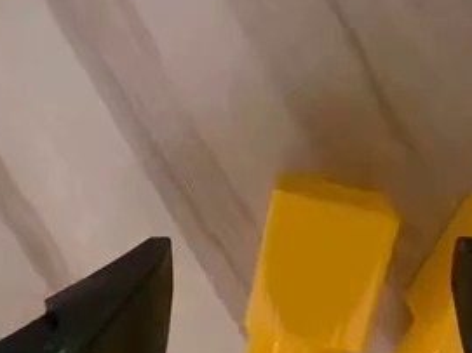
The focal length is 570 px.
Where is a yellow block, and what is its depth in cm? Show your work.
Position in the image: (330, 235)
Endpoints: (255, 279), (374, 306)
Apparent span = sqrt((374 - 255)^2 + (306 - 279)^2) = 122 px
Actual span ≈ 2.8 cm
Distance from the camera = focal length * actual span / apparent span = 570 * 2.8 / 122 = 13.1 cm
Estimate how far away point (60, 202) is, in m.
0.172
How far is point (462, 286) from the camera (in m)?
0.099
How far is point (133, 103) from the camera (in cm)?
16.5
